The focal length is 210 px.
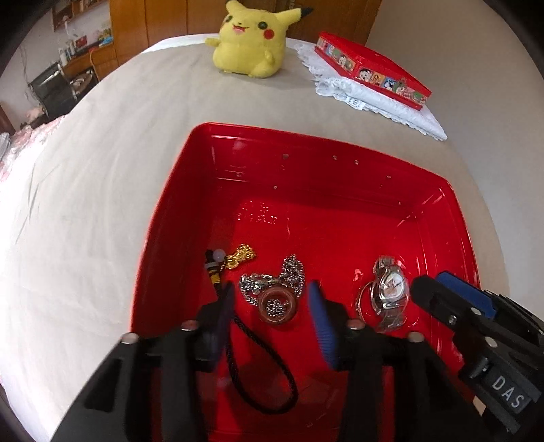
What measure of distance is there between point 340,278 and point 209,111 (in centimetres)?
26.0

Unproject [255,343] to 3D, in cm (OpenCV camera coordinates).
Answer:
(-1.2, 8.4, 13.9)

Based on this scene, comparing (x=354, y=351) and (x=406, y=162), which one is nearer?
(x=354, y=351)

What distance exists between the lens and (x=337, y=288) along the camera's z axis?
166mm

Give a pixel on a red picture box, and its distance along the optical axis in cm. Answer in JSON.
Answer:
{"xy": [371, 75], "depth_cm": 29.1}

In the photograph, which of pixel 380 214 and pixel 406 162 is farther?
pixel 380 214

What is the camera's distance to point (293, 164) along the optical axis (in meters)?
0.171

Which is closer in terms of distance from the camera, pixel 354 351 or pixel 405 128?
pixel 354 351

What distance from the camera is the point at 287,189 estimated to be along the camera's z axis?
19.7 cm

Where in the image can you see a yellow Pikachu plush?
(253, 37)

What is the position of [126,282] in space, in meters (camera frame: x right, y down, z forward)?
(-0.122, 0.043, 0.140)

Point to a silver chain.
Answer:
(272, 279)

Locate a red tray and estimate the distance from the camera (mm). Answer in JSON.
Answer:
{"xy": [306, 177], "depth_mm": 183}

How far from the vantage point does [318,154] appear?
16.0 cm

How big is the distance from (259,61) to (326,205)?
27.9 cm

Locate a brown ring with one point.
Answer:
(277,306)

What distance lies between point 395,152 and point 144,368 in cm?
36.6

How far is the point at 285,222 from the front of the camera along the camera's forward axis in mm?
185

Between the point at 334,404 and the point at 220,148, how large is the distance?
232 mm

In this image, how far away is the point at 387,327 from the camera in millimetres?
141

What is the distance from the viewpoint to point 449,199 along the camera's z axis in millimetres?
155

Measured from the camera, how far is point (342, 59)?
0.307 meters
